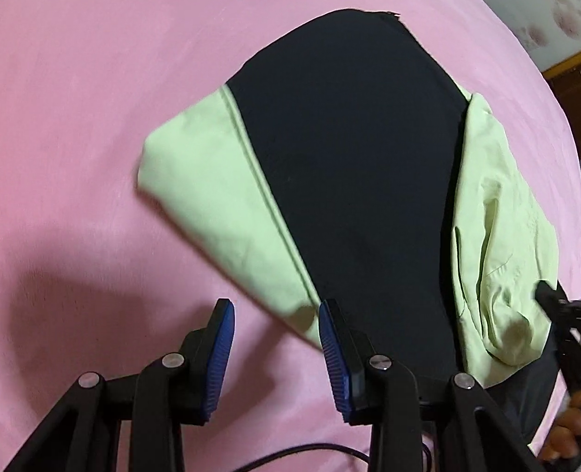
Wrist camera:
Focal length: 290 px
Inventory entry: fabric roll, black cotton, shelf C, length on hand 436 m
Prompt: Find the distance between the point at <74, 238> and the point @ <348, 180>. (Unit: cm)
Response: 14.9cm

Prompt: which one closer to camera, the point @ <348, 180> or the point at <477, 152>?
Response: The point @ <348, 180>

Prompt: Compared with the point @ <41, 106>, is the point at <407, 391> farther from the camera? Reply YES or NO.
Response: NO

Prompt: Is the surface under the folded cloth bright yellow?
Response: No, it is pink.

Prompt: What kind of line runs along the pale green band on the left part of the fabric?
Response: A thin dark line runs along the edge of the pale green band where it meets the black fabric.

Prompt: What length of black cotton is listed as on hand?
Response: The entry lists 436 m of black cotton on hand.

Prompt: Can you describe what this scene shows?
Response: A piece of black and pale green fabric lies on a pink, cloth-like surface. Black gripper fingers reach in from the bottom of the view, and a thin dark cable curves near them.

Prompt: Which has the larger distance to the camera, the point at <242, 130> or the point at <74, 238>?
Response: The point at <242, 130>

